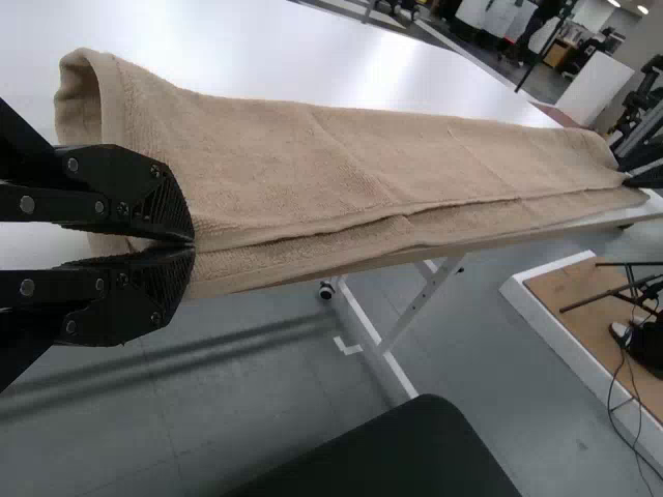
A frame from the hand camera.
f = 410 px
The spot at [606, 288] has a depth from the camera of 199 centimeters.
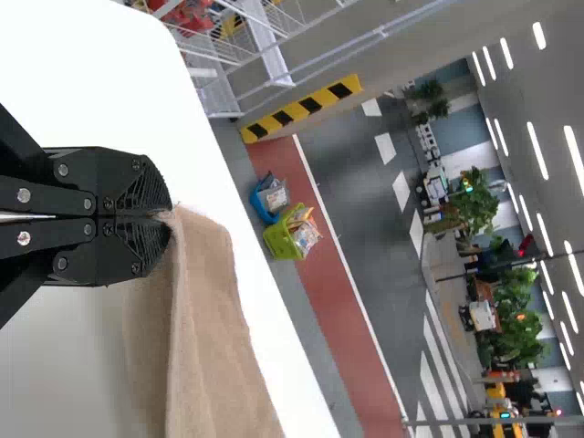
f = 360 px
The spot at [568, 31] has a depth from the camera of 414 centimeters.
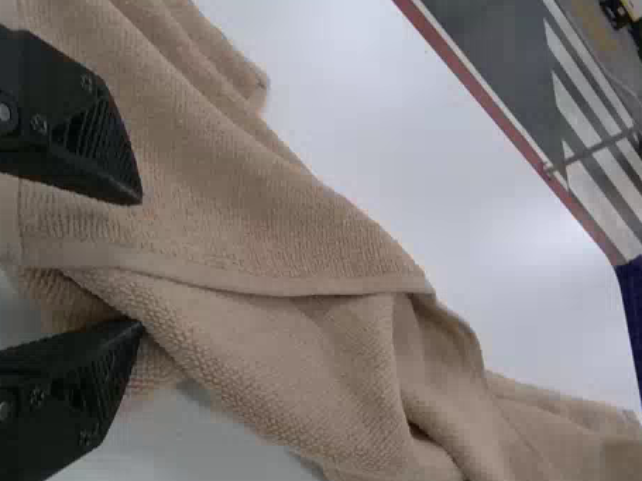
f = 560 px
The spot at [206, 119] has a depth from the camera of 24 centimeters.
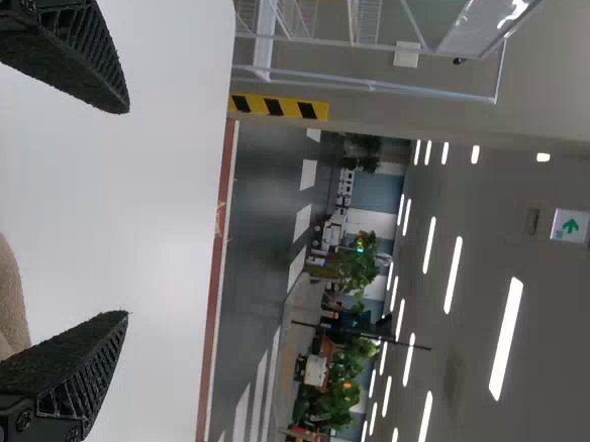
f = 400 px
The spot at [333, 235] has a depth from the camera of 986 centimeters.
